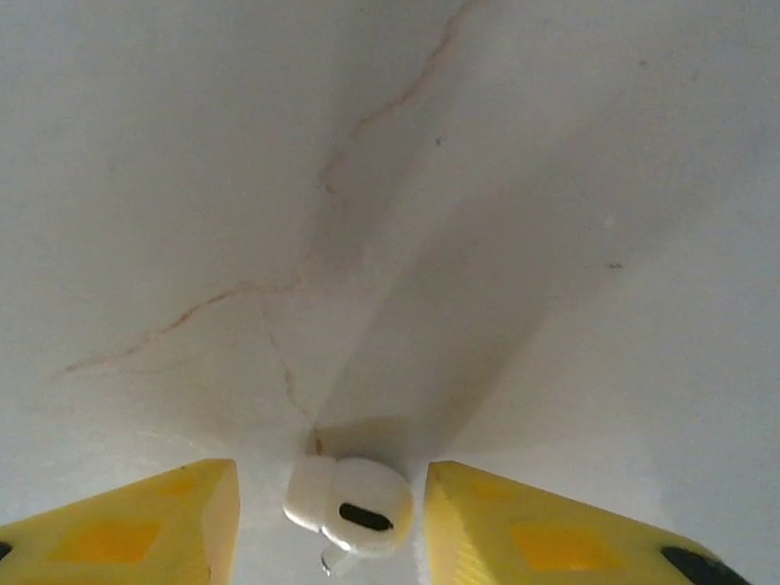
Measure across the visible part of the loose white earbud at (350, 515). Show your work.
Actual size ≈ 2.1 cm
Endpoints: (287, 515), (411, 515)
Size in the image = 411 − 287 = 124 px
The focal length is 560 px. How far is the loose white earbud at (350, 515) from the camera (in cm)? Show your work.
Depth = focal length × actual size / size in the image = 560 × 2.1 / 124 = 9.5 cm
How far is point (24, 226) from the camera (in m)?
0.07
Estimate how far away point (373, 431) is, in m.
0.10
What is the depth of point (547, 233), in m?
0.07
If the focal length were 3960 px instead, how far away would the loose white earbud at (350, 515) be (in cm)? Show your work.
Depth = focal length × actual size / size in the image = 3960 × 2.1 / 124 = 67.1 cm
